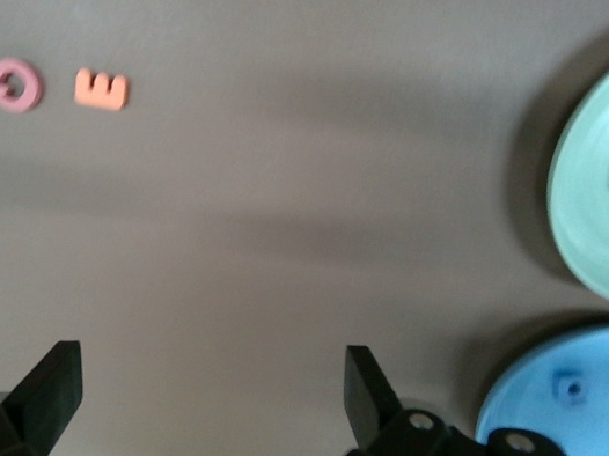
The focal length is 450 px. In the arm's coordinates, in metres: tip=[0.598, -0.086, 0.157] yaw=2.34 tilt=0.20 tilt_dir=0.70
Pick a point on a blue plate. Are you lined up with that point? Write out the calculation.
Blue plate: at (551, 394)
Going straight down, the gripper lands at: (230, 217)
Gap right in the image ≈ 0.255 m
Gap up in the image ≈ -0.154 m
Image right, in the arm's axes = (cos(yaw), sin(yaw)) = (cos(2.34), sin(2.34)) = (-0.696, 0.718)
Image up, in the arm's axes = (-sin(yaw), cos(yaw)) = (-0.718, -0.696)
Move = gap right × image right + gap up × image up = 0.255 × (-0.696, 0.718) + (-0.154) × (-0.718, -0.696) = (-0.067, 0.290) m
Target = tip + move = (0.598, -0.086) + (-0.067, 0.290) = (0.531, 0.204) m
Length of the move = √((-0.067)² + 0.290²) = 0.298 m
Lined up (within 0.02 m)? 0.298 ≥ 0.02, so no
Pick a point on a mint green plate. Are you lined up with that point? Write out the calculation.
Mint green plate: at (579, 171)
Going straight down, the gripper lands at: (230, 217)
Gap right in the image ≈ 0.239 m
Gap up in the image ≈ 0.031 m
Image right, in the arm's axes = (cos(yaw), sin(yaw)) = (cos(2.34), sin(2.34)) = (-0.696, 0.718)
Image up, in the arm's axes = (-sin(yaw), cos(yaw)) = (-0.718, -0.696)
Move = gap right × image right + gap up × image up = 0.239 × (-0.696, 0.718) + 0.031 × (-0.718, -0.696) = (-0.189, 0.150) m
Target = tip + move = (0.598, -0.086) + (-0.189, 0.150) = (0.409, 0.064) m
Length of the move = √((-0.189)² + 0.150²) = 0.241 m
Lined up (within 0.02 m)? 0.241 ≥ 0.02, so no
